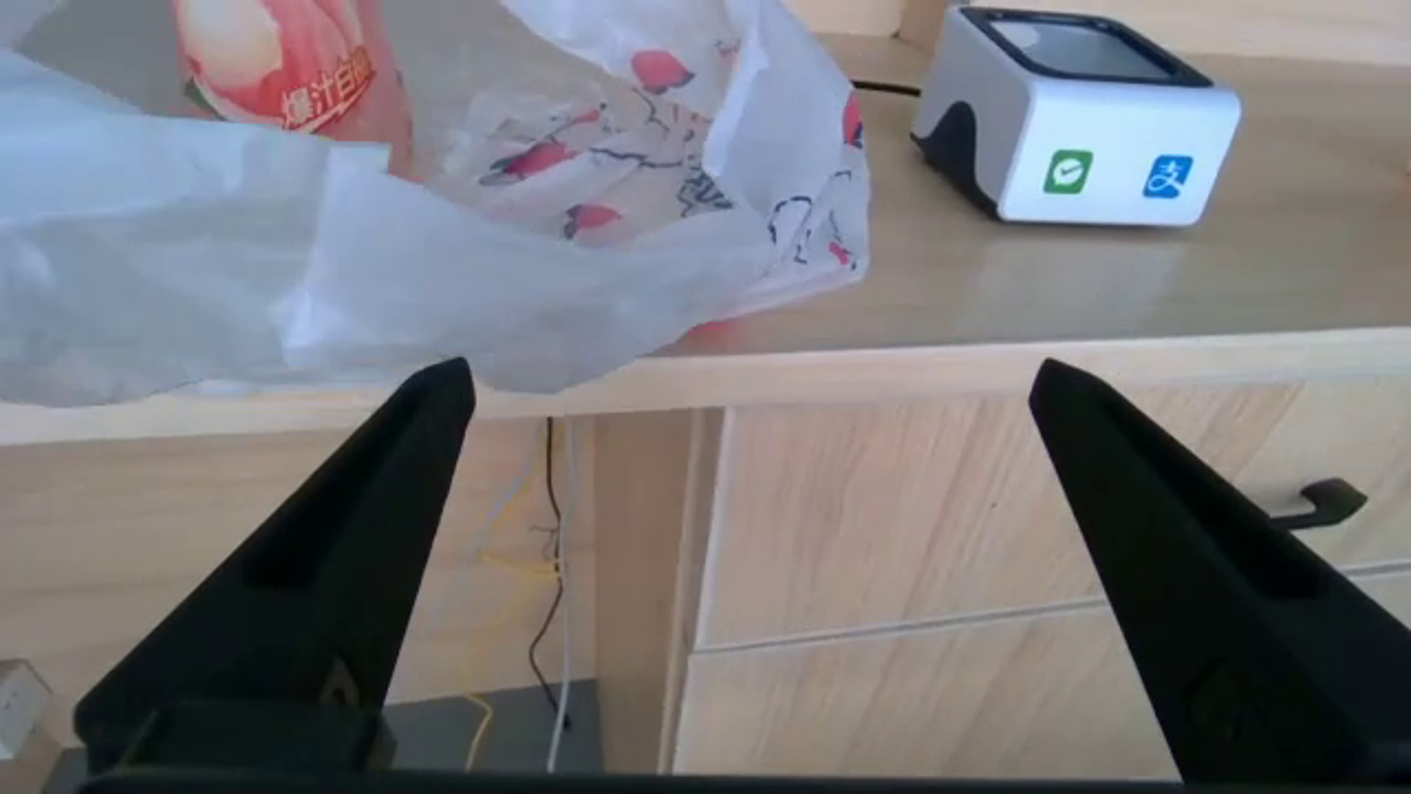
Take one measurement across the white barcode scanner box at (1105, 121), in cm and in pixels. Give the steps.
Physical size ≈ 13.5 cm
Endpoints: (919, 108), (1234, 131)
Size in the image = √((1234 - 919)² + (131 - 108)²) = 316 px
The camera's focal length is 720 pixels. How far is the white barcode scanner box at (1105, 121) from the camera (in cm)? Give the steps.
Distance = focal length × physical size / size in the image = 720 × 13.5 / 316 = 30.8 cm
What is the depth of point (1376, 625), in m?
0.07
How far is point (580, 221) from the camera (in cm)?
27.4
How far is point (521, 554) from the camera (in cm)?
88.9
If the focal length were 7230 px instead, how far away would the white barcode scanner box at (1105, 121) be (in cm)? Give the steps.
Distance = focal length × physical size / size in the image = 7230 × 13.5 / 316 = 308.9 cm
